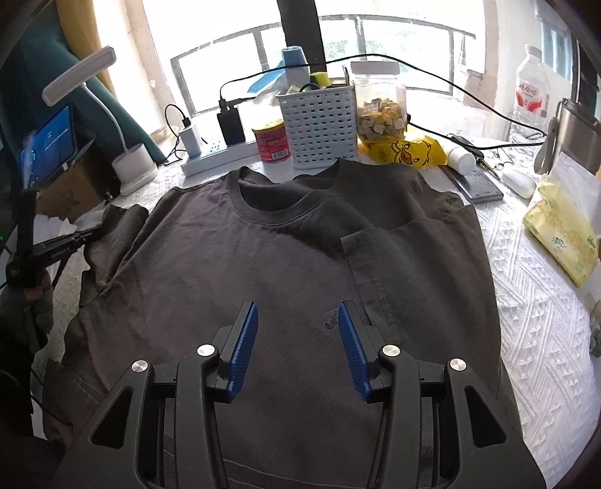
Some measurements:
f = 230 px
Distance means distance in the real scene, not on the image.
How far is it from the spot at (126, 308) over to the spot at (283, 254)?
19.1 cm
How far is it from the spot at (365, 123) over to the spot at (261, 263)?
21.2 cm
How far is it from the spot at (222, 341) over to the spot at (110, 297)?
23.4 cm
Who's farther from the camera here, the spot at (126, 308) or the spot at (222, 341)?
the spot at (126, 308)
please estimate depth for the spot at (365, 123)
25.5 cm
If I'm looking through this camera, how far away is the spot at (110, 297)?
20.9 cm
How much distance separates the camera from the spot at (261, 263)?
21.5 cm
